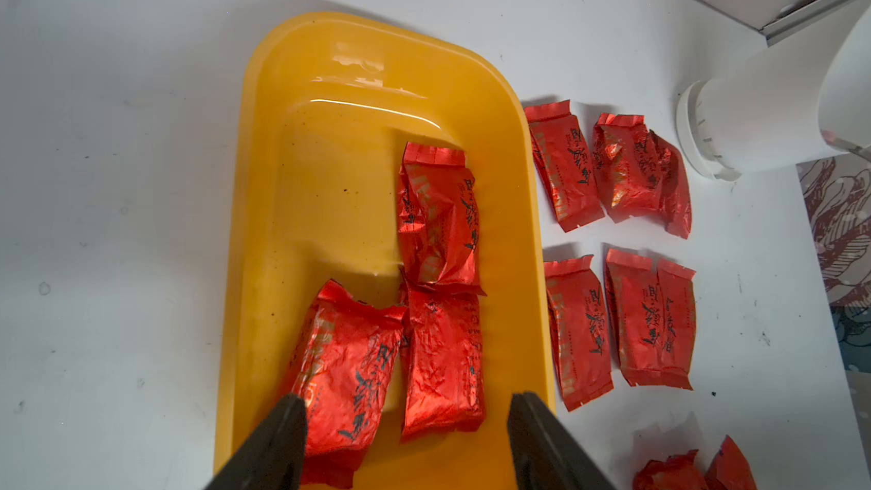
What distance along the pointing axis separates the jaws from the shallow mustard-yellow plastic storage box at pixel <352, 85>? Roughly 176mm.
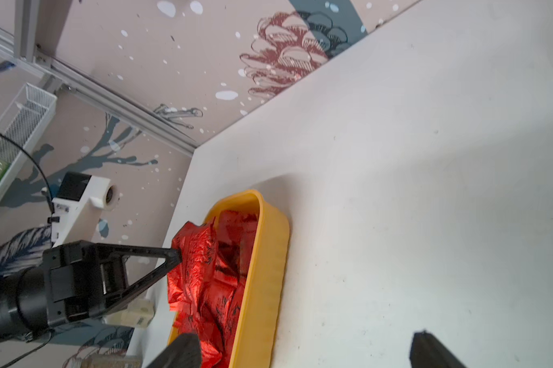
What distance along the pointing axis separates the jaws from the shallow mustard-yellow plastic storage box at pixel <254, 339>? Roughly 137mm.
